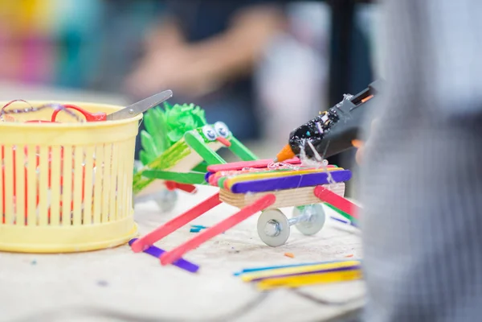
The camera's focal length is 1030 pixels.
- How far is the red popsicle stick @ (218, 229) from me, looking through this camera?
- 84.7 cm
- Could you estimate how far the wooden craft stick @ (257, 173) is from the camera?
- 86.6 cm
- Find the distance between the spot at (198, 119) and the camera.
- 101.1 cm
- How far are the pile of colored sticks @ (302, 274) and the purple craft stick @ (290, 181) from each other?
- 9.4 cm
- Please give distance of the wooden craft stick @ (257, 173) from the yellow popsicle stick @ (297, 269).
- 9.7 cm
- What's the z-distance of the purple craft stick @ (290, 181) from the camera?
- 86.1 cm
- Looking at this photo, is the scattered craft stick @ (284, 266) farther from the camera than the spot at (476, 252)?
- yes
- Based on this photo, what's the distance between the red popsicle stick @ (218, 229) and the scattered craft stick @ (284, 266)?
- 6.6 cm
